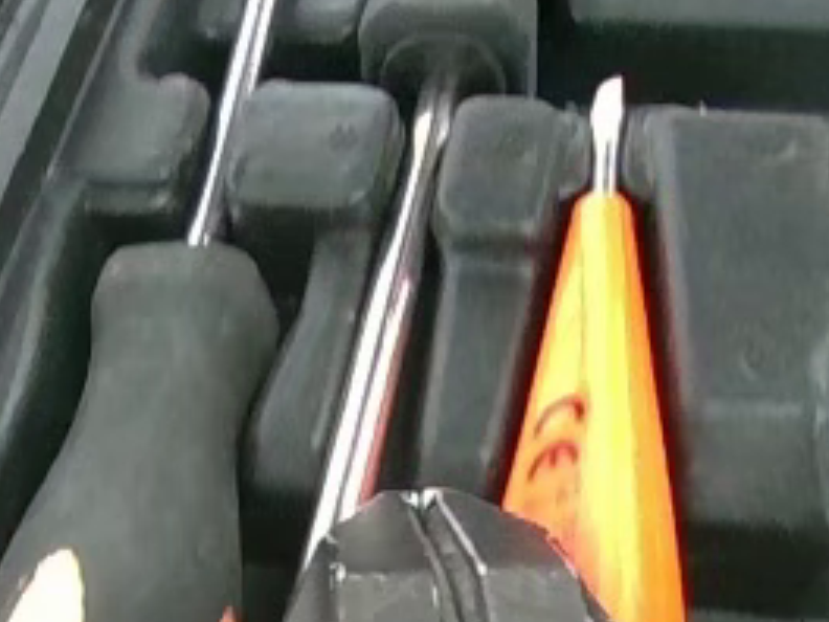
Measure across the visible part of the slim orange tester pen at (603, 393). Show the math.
True size ≈ 1.2 cm
Opposite edges: (525, 403), (659, 386)
Size in the image = sqrt((659 - 525)^2 + (403 - 386)^2) = 135 px
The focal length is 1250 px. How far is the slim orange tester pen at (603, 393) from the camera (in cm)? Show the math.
Depth = focal length * true size / size in the image = 1250 * 1.2 / 135 = 11.1 cm
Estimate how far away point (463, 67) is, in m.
0.14
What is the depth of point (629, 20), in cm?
15.1
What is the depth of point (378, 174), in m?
0.13
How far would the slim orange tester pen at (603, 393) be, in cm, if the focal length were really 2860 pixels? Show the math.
Depth = focal length * true size / size in the image = 2860 * 1.2 / 135 = 25.4 cm
